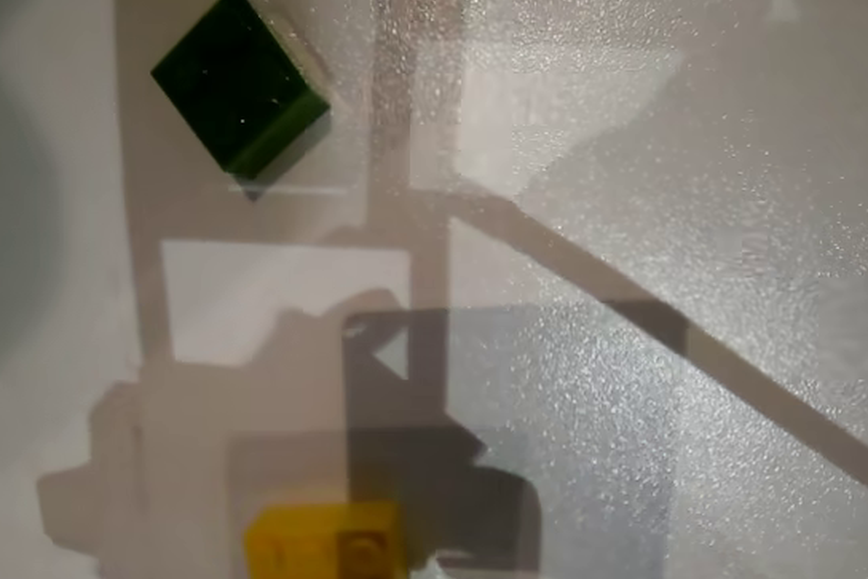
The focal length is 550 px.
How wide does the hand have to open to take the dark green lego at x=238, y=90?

1.7 cm

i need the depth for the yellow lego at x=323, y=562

9.2 cm

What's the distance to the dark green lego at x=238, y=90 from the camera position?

7.7 cm

